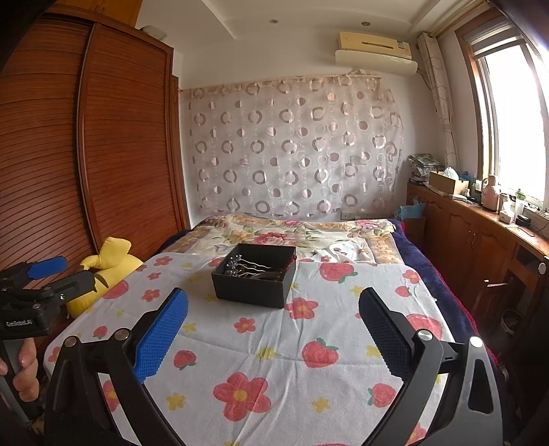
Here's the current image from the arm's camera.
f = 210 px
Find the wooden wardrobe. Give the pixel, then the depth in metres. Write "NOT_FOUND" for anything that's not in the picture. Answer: x=103, y=137, 0.67 meters
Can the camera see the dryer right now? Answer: nope
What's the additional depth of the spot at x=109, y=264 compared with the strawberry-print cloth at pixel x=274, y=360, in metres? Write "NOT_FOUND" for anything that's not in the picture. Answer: 0.36 meters
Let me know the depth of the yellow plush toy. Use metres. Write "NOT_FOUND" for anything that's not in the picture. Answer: 0.59 meters
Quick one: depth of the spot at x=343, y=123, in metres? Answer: 1.79 meters
